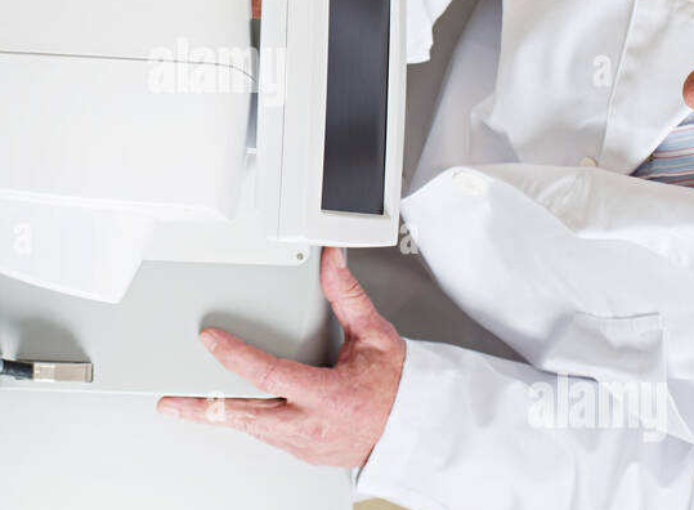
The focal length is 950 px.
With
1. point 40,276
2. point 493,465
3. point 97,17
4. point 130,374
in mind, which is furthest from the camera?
point 493,465

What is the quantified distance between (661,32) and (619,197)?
0.16 meters

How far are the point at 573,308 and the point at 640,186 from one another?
0.16 metres

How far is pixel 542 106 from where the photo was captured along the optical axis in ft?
3.28

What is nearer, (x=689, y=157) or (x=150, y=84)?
(x=150, y=84)

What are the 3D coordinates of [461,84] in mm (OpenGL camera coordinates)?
(129, 197, -1099)

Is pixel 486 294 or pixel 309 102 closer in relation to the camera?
pixel 309 102

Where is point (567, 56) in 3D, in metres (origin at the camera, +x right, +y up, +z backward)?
(0.22, 0.20, -0.96)

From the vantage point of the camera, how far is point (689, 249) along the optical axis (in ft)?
3.04

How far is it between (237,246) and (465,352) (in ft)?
0.97

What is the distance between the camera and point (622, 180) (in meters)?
0.94

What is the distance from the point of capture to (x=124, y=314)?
0.85 meters

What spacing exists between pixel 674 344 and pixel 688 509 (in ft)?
0.63

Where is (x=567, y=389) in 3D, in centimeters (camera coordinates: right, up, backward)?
(22, -13, -104)

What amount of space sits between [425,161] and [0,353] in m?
0.53

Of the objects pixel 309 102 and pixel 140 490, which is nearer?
pixel 309 102

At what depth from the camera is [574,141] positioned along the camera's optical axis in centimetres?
101

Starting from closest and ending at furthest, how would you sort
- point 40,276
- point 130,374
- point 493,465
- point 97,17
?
point 97,17
point 40,276
point 130,374
point 493,465

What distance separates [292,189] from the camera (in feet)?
2.01

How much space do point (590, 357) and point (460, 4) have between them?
428 millimetres

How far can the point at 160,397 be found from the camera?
2.90ft

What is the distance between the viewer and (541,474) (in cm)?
101

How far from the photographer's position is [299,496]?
940 millimetres
